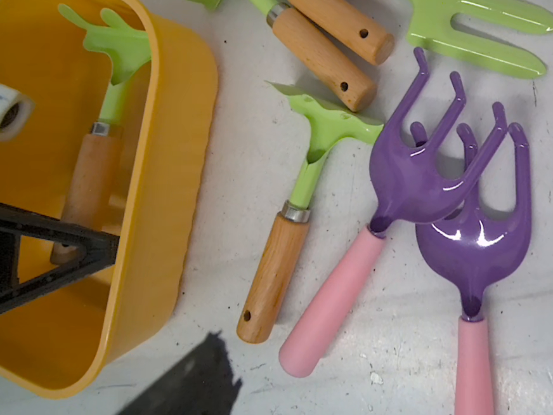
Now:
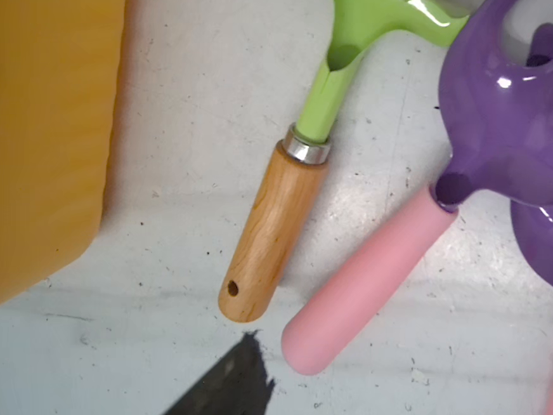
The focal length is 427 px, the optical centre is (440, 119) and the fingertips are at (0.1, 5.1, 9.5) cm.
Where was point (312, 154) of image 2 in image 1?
[299, 215]
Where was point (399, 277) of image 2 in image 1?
[355, 291]
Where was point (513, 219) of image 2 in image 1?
[418, 240]
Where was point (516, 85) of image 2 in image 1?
[409, 158]
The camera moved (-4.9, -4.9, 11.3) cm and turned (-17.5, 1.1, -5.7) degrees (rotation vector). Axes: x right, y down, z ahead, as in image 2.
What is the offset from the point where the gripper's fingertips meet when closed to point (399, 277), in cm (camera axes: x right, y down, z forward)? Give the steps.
Match in image 1: (355, 291)
Lens distortion: small
Without the rotation = (355, 291) rotated by (17.5, -1.1, 5.7) degrees = (343, 144)
Shift in y = 144 − 277 = -133 px
Pixels from centre = 144 − 119 = 25 px
Depth = (focal length × move down − pixels from centre × move ahead) / shift = (427 × (-4.9) − 25 × 11.3) / (-133) = (-2092.3 − 282.5) / (-133) = -2374.8 / (-133) = 17.9 cm
Right of the camera ≈ -1.7 cm
Down from the camera ≈ 6.2 cm
From the fingertips = (right, down, depth) − fingertips = (-1.7, 6.2, 17.9) − (0.1, 5.1, 9.5) = (-1.8, 1.1, 8.4) cm
Between the fingers? no
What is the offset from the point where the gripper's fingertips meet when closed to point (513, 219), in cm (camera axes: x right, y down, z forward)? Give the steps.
Match in image 1: (418, 240)
Lens distortion: small
Without the rotation = (418, 240) rotated by (17.5, -1.1, 5.7) degrees = (406, 104)
Shift in y = 104 − 219 = -115 px
Pixels from centre = 104 − 119 = -15 px
Depth = (focal length × move down − pixels from centre × move ahead) / shift = (427 × (-4.9) − (-15) × 11.3) / (-115) = (-2092.3 − (-169.5)) / (-115) = -1922.8 / (-115) = 16.7 cm
Right of the camera ≈ 2.9 cm
Down from the camera ≈ 3.7 cm
From the fingertips = (right, down, depth) − fingertips = (2.9, 3.7, 16.7) − (0.1, 5.1, 9.5) = (2.8, -1.4, 7.2) cm
Between the fingers? no
